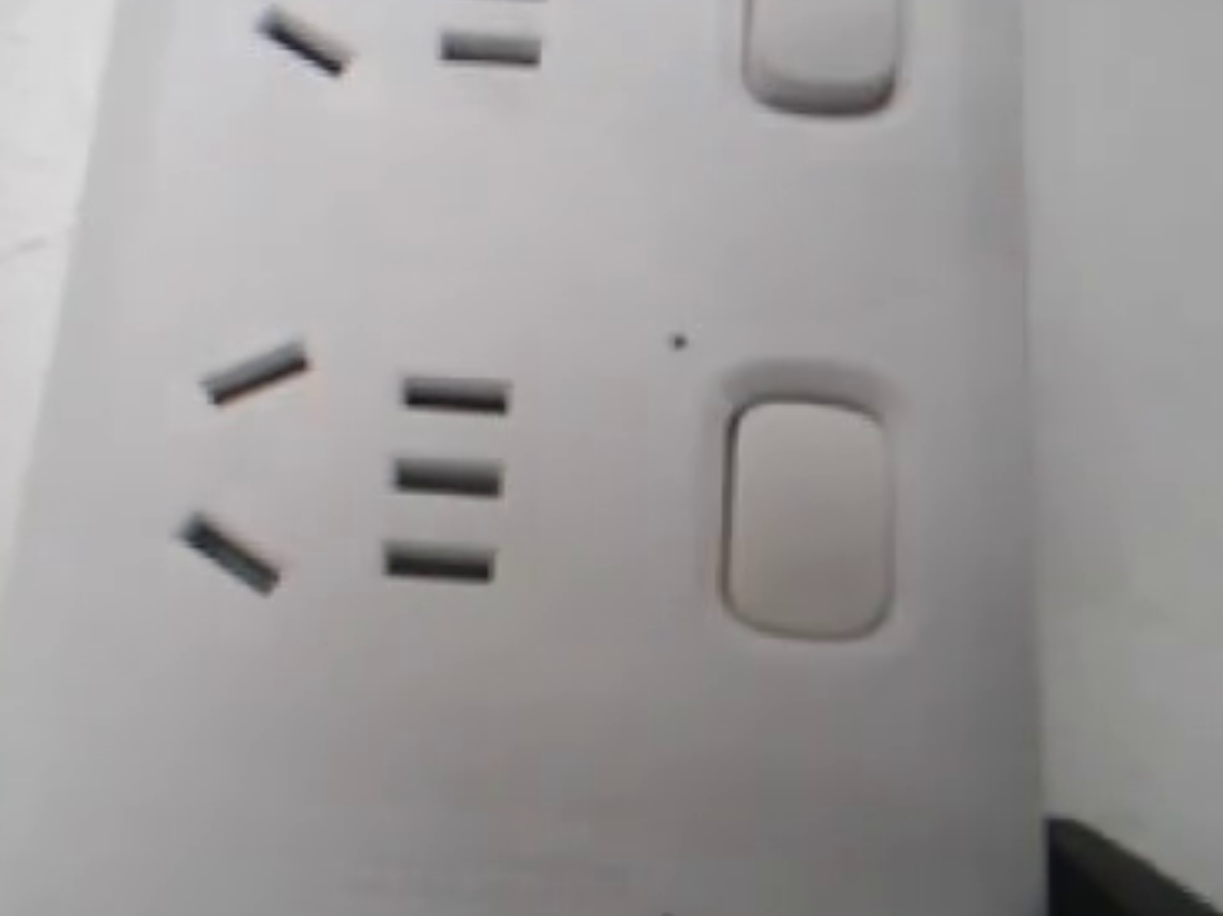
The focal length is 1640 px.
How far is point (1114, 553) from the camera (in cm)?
14.6
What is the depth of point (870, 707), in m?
0.10
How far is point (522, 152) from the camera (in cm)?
11.6
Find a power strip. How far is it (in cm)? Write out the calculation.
Location: (499, 854)
Edge pixels: (18, 569), (1030, 569)
Size in pixels = 1030 − 18 = 1012 px
True size ≈ 6.6 cm
Depth = focal length × true size ÷ size in pixels = 1640 × 6.6 ÷ 1012 = 10.7 cm
